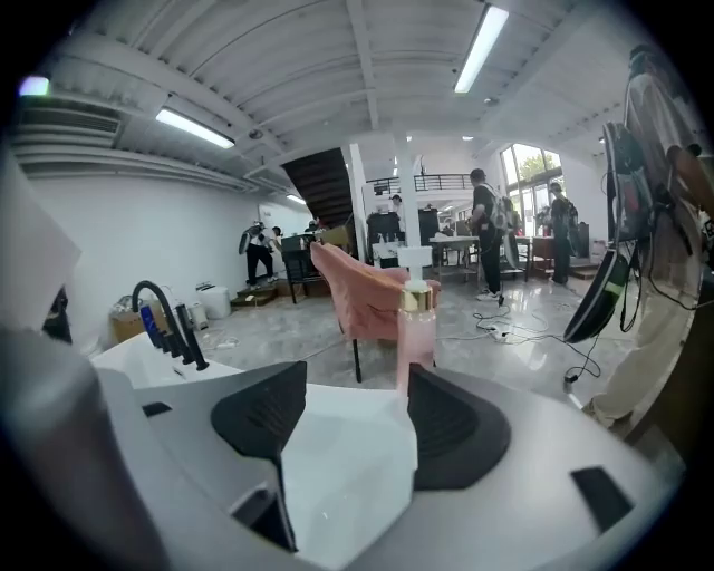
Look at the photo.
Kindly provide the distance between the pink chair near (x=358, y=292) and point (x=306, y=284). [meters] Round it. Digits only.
2.5

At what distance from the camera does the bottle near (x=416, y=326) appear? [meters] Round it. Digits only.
0.2

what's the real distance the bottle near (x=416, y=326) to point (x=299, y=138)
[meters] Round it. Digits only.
3.7

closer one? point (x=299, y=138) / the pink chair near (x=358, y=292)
pink chair near (x=358, y=292)

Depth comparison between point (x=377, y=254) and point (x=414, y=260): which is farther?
point (x=377, y=254)

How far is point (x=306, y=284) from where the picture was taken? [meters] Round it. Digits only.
3.2

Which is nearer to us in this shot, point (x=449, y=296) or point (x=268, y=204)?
point (x=449, y=296)

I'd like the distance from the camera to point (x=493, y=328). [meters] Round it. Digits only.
1.3

